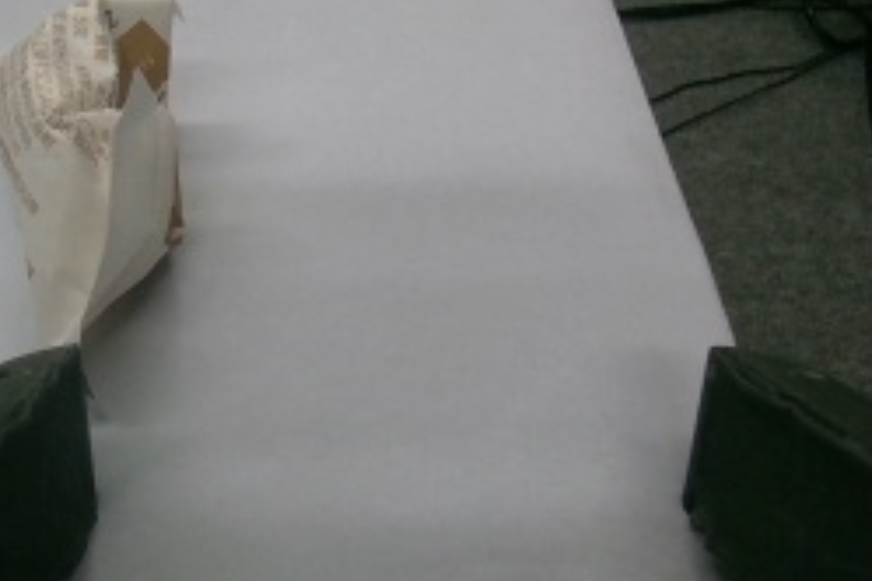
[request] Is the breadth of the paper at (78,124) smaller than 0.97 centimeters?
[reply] no
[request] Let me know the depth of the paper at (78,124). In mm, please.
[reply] It's about 97 millimeters away.
